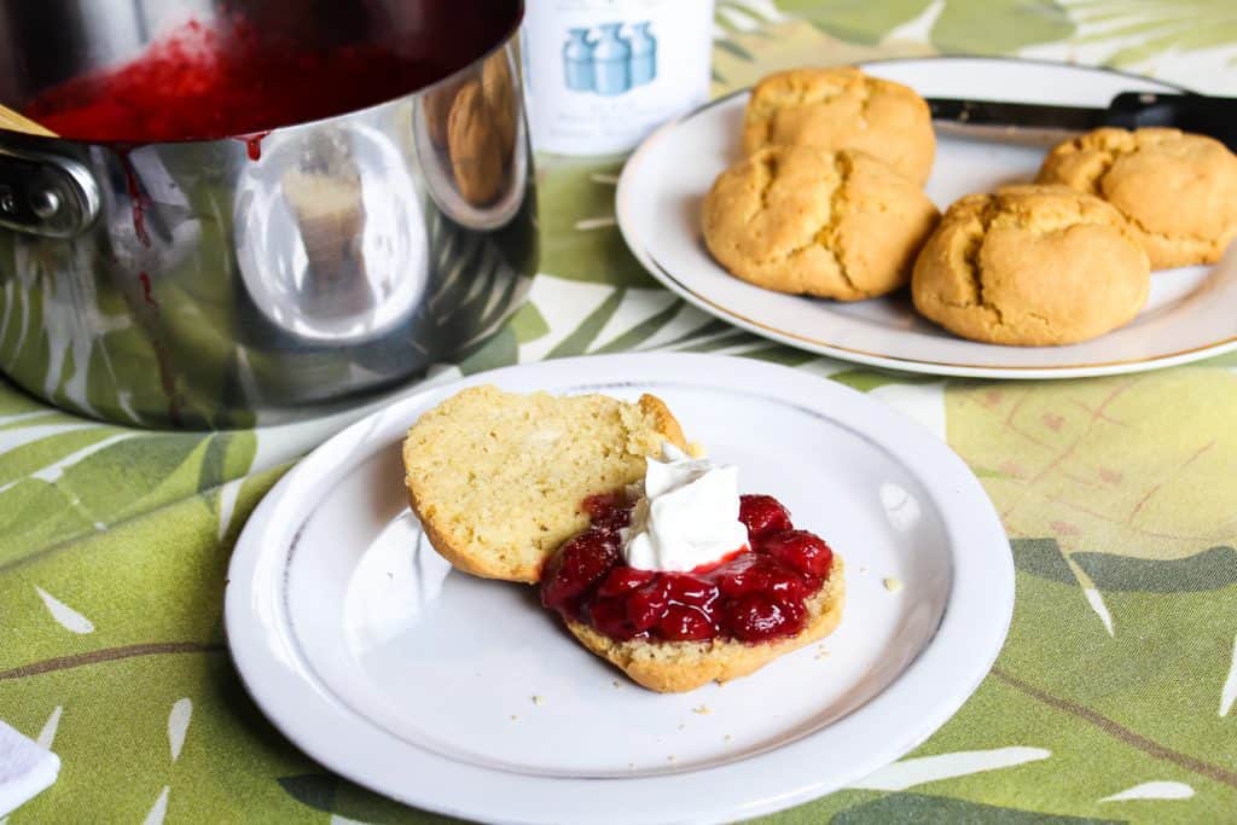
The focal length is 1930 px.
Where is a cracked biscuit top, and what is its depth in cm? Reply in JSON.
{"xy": [1032, 268], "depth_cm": 57.1}
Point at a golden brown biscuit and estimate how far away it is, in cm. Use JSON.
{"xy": [522, 470], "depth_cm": 52.7}
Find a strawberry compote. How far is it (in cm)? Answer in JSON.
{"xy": [697, 593], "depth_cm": 47.1}
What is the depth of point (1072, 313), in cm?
56.9
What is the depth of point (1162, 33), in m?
0.814
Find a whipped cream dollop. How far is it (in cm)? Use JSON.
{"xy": [684, 513], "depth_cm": 47.3}
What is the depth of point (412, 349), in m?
0.571
